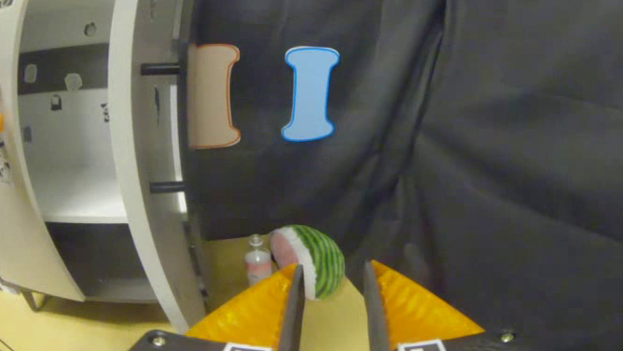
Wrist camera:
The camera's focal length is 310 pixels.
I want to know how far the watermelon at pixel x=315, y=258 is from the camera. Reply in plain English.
Looking through the camera, the watermelon at pixel x=315, y=258 is about 66.1 centimeters away.
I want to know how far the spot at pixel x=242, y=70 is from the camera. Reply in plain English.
Looking through the camera, the spot at pixel x=242, y=70 is about 61.8 centimeters away.
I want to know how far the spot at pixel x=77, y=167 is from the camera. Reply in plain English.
Looking through the camera, the spot at pixel x=77, y=167 is about 54.2 centimeters away.
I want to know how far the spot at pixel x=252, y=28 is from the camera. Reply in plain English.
Looking through the camera, the spot at pixel x=252, y=28 is about 57.2 centimeters away.
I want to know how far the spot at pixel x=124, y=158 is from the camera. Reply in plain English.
Looking through the camera, the spot at pixel x=124, y=158 is about 14.8 centimeters away.
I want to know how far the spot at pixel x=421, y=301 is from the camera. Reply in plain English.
Looking through the camera, the spot at pixel x=421, y=301 is about 10.6 centimeters away.
